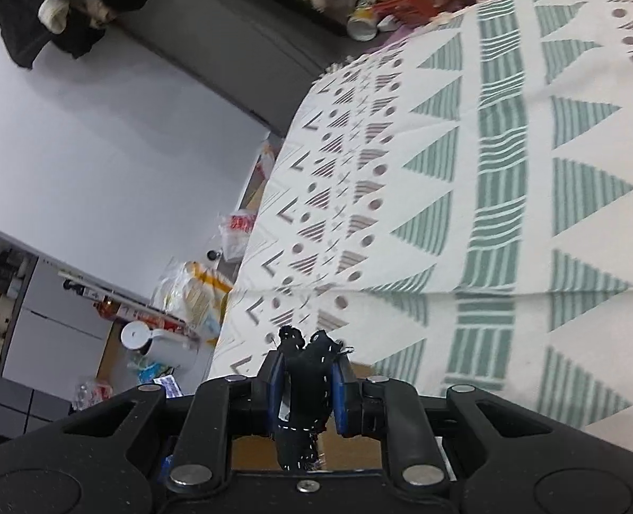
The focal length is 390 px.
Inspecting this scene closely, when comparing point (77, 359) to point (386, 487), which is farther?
point (77, 359)

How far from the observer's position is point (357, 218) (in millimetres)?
473

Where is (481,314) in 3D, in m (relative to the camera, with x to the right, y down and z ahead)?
(0.132, 0.045, 0.295)

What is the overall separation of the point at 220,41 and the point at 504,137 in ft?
4.20

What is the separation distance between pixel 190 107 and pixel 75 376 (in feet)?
6.12

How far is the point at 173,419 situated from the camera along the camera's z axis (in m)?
0.08

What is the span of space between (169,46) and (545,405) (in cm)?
165.3

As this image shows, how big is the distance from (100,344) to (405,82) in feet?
8.21

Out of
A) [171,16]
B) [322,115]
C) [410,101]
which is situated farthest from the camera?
[171,16]

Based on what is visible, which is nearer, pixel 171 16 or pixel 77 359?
pixel 171 16

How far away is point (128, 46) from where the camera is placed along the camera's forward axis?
4.301 ft

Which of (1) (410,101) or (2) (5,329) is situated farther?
(2) (5,329)

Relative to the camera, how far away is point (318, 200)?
0.54 meters

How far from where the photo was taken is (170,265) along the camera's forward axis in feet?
4.32

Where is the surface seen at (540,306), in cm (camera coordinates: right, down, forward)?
(16.5, 3.5, 25.7)

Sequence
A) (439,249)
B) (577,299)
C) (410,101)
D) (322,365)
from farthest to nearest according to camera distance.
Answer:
(410,101) → (439,249) → (577,299) → (322,365)

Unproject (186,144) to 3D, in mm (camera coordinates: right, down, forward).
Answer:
(-522, -457, 1497)

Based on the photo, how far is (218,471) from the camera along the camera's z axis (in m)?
0.06

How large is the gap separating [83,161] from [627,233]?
1496 millimetres

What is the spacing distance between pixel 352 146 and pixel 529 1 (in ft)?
1.05

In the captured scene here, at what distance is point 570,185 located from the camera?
268 mm

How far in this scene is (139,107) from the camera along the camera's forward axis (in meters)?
1.36

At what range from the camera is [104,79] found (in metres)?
1.26
